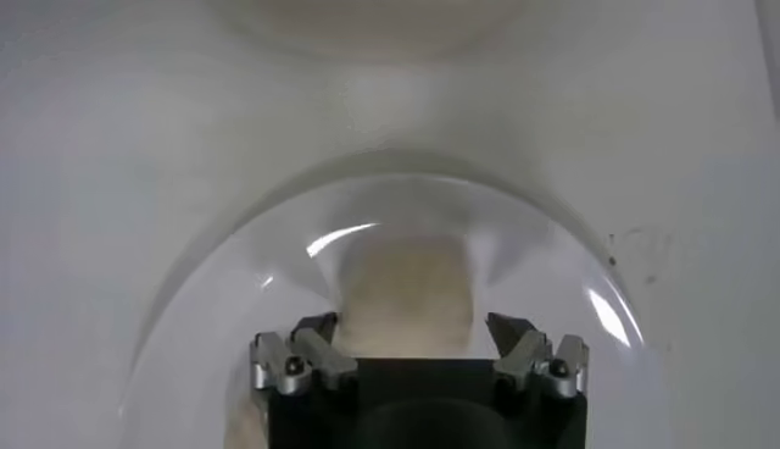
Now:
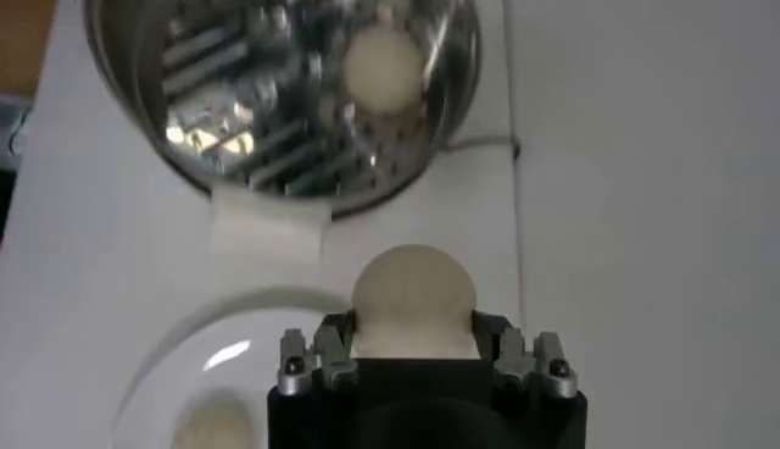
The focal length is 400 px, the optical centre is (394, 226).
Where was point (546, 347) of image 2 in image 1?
on the gripper
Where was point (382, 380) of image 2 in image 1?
on the gripper
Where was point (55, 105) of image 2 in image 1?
out of view
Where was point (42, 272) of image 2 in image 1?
out of view
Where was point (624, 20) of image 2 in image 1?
out of view
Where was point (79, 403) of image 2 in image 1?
[37, 319]
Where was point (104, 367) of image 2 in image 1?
[63, 255]
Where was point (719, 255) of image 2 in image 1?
out of view
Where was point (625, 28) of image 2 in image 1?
out of view
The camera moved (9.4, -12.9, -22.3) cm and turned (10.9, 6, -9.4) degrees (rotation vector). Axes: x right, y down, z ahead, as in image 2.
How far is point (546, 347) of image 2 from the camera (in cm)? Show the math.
Same point in image 1: it moves with the camera, so can't triangulate
Depth by eye ~ 16.6 cm
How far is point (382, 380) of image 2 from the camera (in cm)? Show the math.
Same point in image 1: it moves with the camera, so can't triangulate
Depth by eye ~ 15.0 cm
